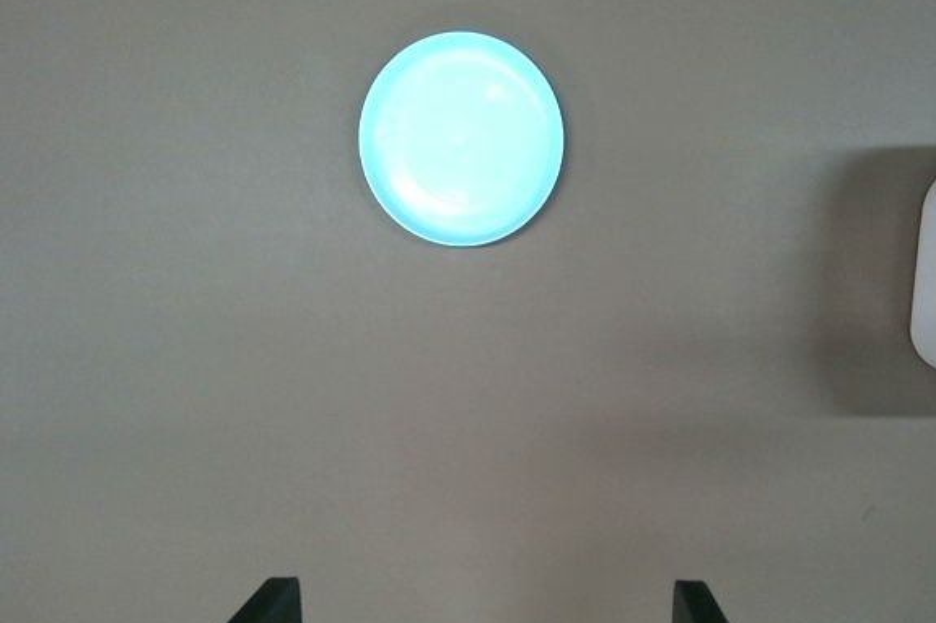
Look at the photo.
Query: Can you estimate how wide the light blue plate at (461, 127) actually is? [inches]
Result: 7.2 inches
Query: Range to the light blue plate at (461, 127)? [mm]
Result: 574 millimeters
